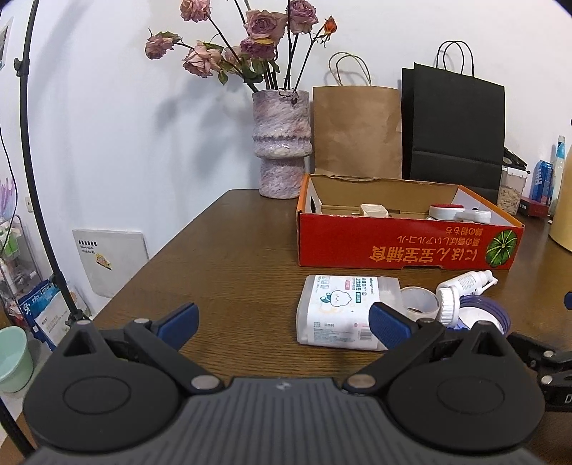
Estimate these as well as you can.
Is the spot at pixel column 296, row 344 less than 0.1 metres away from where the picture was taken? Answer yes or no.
No.
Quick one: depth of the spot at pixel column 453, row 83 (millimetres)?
421
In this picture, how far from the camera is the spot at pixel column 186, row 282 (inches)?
11.7
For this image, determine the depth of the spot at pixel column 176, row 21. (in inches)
20.3
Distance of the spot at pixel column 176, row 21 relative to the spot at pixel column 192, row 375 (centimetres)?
84.1
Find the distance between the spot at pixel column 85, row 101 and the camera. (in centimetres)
64.0
